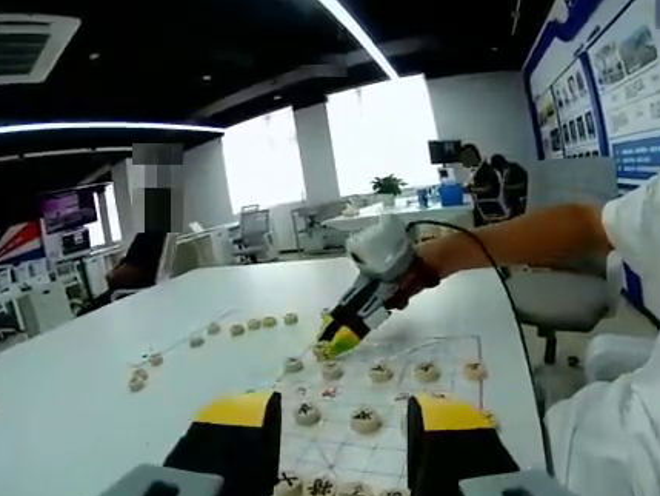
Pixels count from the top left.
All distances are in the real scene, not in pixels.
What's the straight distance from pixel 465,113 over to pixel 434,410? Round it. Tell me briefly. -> About 5.0 metres.
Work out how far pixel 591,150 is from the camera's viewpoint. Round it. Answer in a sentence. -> That's 2.1 metres.
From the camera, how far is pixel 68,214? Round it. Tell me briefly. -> 2.4 metres or so.
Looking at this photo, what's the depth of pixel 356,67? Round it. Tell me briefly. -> Estimated at 4.3 metres.
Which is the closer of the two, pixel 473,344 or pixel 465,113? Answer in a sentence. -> Pixel 473,344 is closest.
